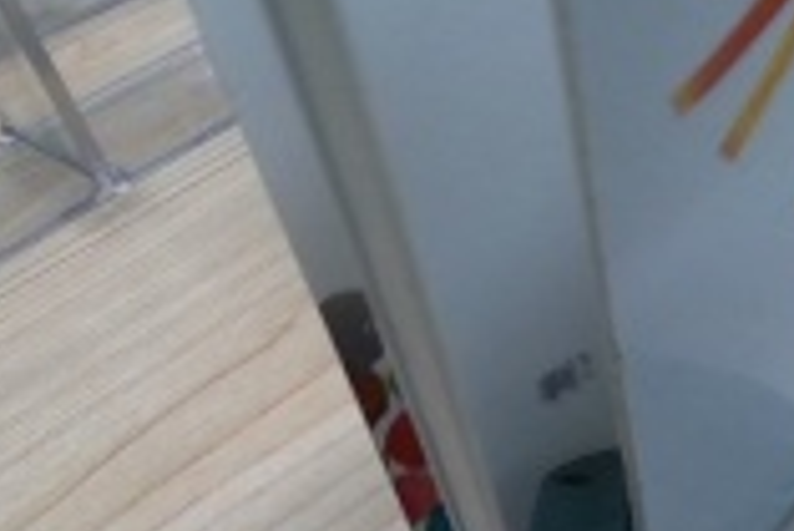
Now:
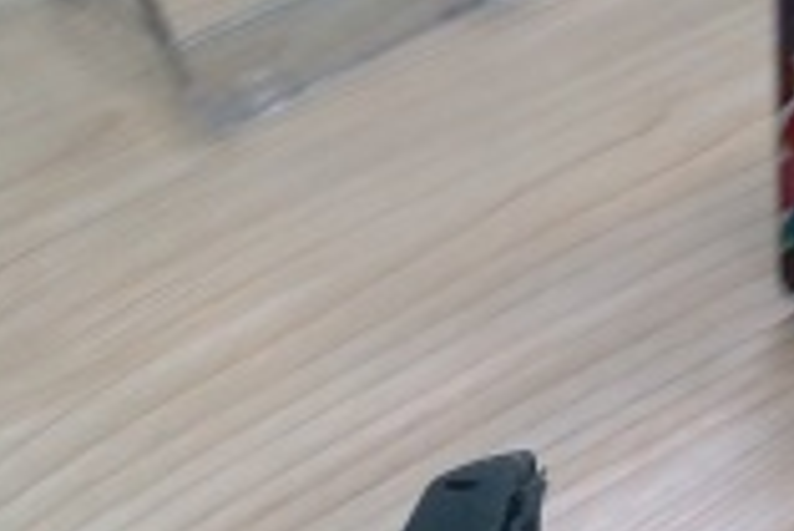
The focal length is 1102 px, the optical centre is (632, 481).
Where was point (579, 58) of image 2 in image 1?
[203, 256]
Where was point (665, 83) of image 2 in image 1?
[296, 278]
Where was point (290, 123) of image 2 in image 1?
out of view
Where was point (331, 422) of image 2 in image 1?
out of view
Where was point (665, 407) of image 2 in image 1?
out of view
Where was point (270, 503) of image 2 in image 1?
out of view
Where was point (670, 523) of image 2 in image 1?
out of view
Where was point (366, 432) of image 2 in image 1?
out of view
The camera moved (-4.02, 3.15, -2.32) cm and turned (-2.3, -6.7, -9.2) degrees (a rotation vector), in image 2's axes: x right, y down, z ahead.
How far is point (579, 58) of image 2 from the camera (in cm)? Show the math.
In image 1: (203, 256)
Lens distortion: small
Without the rotation = (203, 256) rotated by (2.3, 6.7, 9.2) degrees = (385, 164)
Parallax in x = 385 − 579 = -194 px
Pixels from centre = 385 − 632 = -247 px
Depth = (focal length × move right − pixels from centre × move ahead) ÷ parallax = (1102 × (-4.02) − (-247) × (-2.32)) ÷ (-194) = (-4430.04 − 573.04) ÷ (-194) = -5003.08 ÷ (-194) = 25.8 cm
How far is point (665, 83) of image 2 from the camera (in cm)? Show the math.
In image 1: (296, 278)
Lens distortion: small
Without the rotation = (296, 278) rotated by (2.3, 6.7, 9.2) degrees = (469, 198)
Parallax in x = 469 − 665 = -196 px
Pixels from centre = 469 − 632 = -163 px
Depth = (focal length × move right − pixels from centre × move ahead) ÷ parallax = (1102 × (-4.02) − (-163) × (-2.32)) ÷ (-196) = (-4430.04 − 378.16) ÷ (-196) = -4808.2 ÷ (-196) = 24.5 cm
